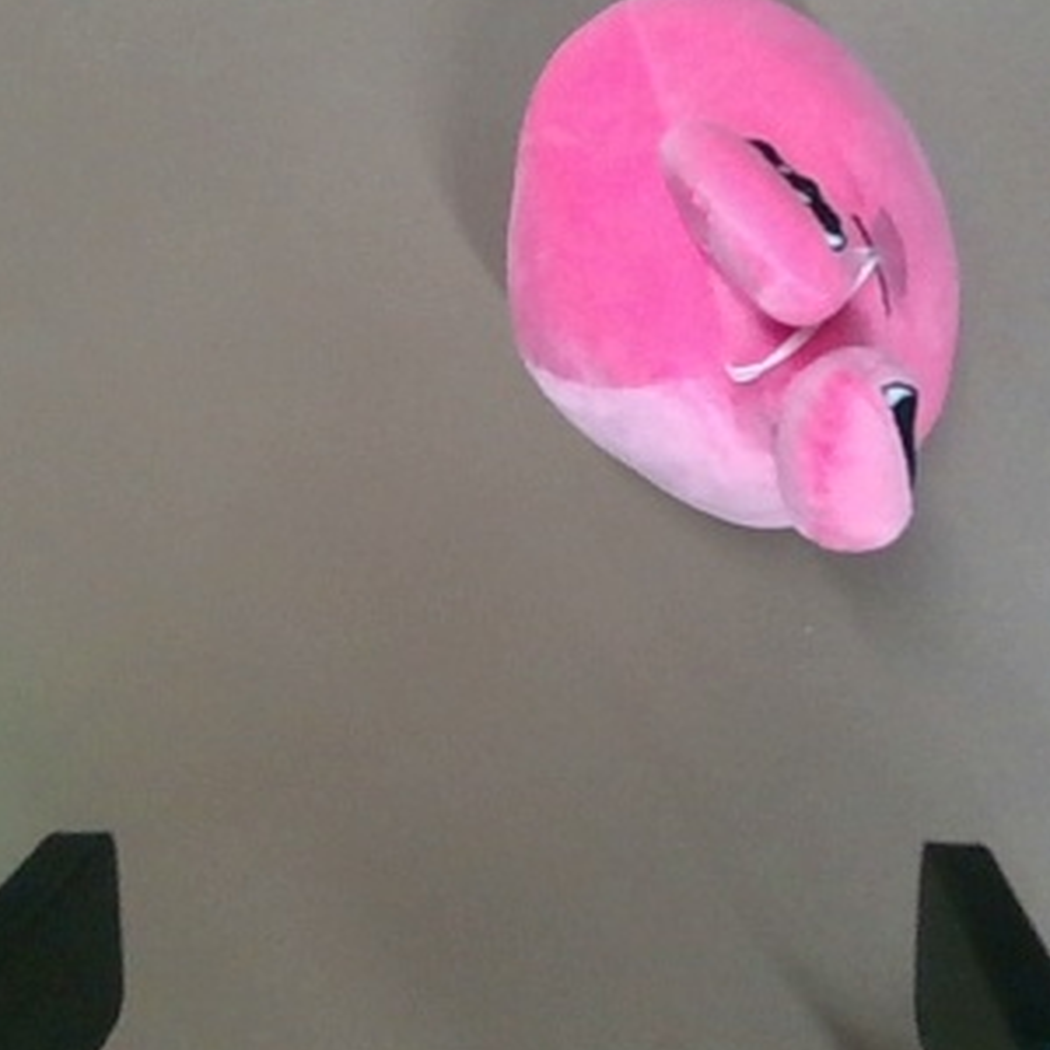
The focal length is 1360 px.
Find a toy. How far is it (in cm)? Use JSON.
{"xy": [729, 239], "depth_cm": 34.4}
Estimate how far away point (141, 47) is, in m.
0.533
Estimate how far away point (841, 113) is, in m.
0.416
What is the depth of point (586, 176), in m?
0.416
